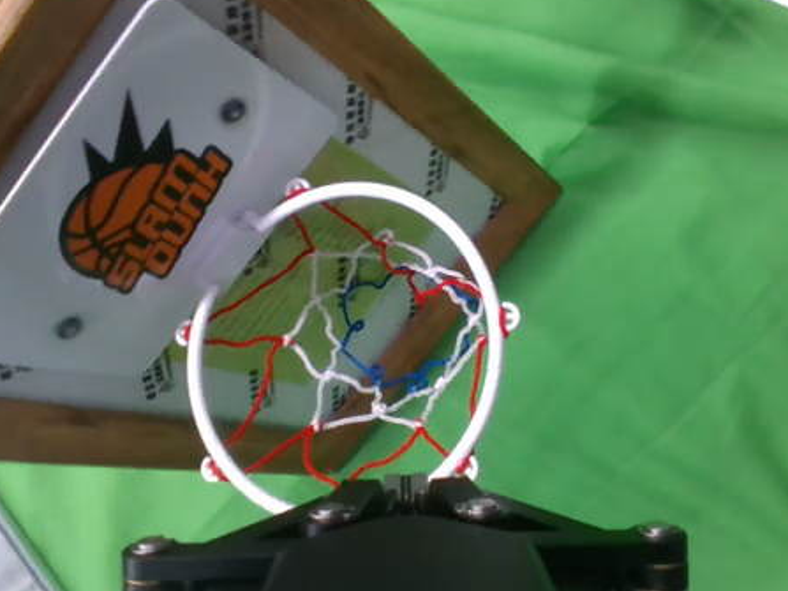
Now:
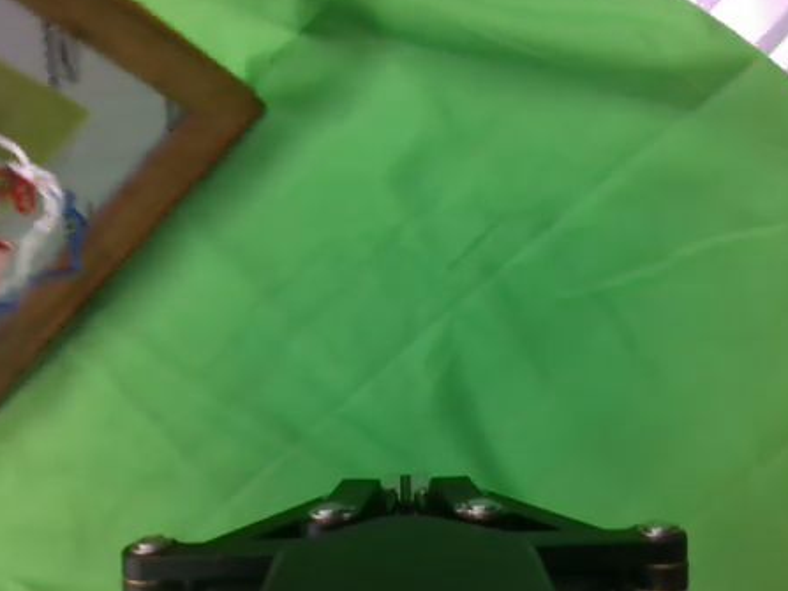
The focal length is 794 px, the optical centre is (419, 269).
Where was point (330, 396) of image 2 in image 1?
[640, 436]
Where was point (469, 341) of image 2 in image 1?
[764, 379]
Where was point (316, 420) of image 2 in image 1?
[628, 458]
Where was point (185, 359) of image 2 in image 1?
[506, 413]
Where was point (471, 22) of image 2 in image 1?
[750, 103]
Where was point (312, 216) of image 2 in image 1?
[612, 281]
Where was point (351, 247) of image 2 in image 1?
[649, 306]
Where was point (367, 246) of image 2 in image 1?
[664, 304]
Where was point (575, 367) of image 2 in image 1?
out of view
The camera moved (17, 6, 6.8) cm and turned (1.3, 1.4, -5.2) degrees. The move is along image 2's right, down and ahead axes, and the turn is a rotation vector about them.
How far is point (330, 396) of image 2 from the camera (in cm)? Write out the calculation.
Same point in image 1: (640, 436)
Lens distortion: small
Corrected for the turn = (640, 436) rotated by (-1.3, -1.4, 5.2) degrees = (604, 472)
Disparity in x = 604 - 330 = 274 px
Pixels from centre = 604 - 419 = 185 px
Depth = (focal length * move right - pixels from centre * move ahead) / disparity = (794 * 17 - 185 * 6.8) / 274 = (13498 - 1258) / 274 = 12240 / 274 = 44.7 cm
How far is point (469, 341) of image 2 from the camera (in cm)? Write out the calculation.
Same point in image 1: (764, 379)
Lens distortion: small
Corrected for the turn = (764, 379) rotated by (-1.3, -1.4, 5.2) degrees = (730, 426)
Disparity in x = 730 - 469 = 261 px
Pixels from centre = 730 - 419 = 311 px
Depth = (focal length * move right - pixels from centre * move ahead) / disparity = (794 * 17 - 311 * 6.8) / 261 = (13498 - 2114.8) / 261 = 11383.2 / 261 = 43.6 cm
